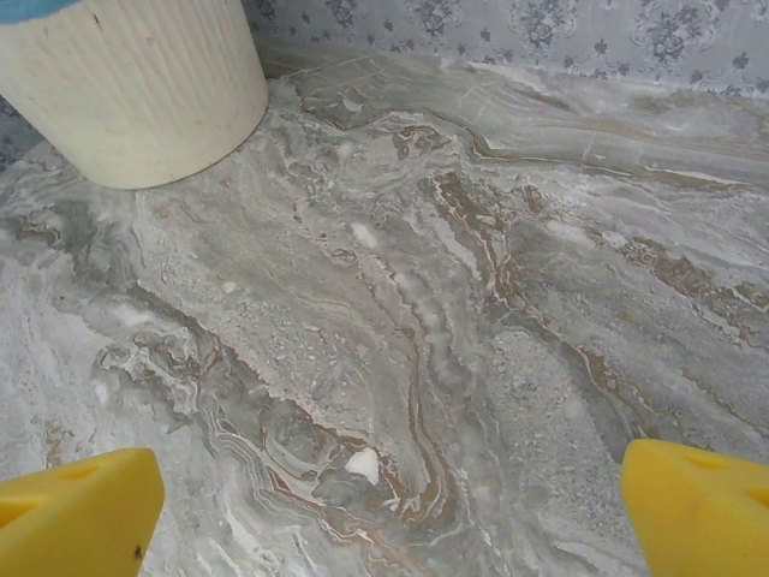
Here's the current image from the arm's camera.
### How far past the fingertips, in the pointing direction, is the small white scrap at (364,463)? Round it.
In the gripper's forward direction, the gap from the tips to the small white scrap at (364,463) measures 0.14 meters.

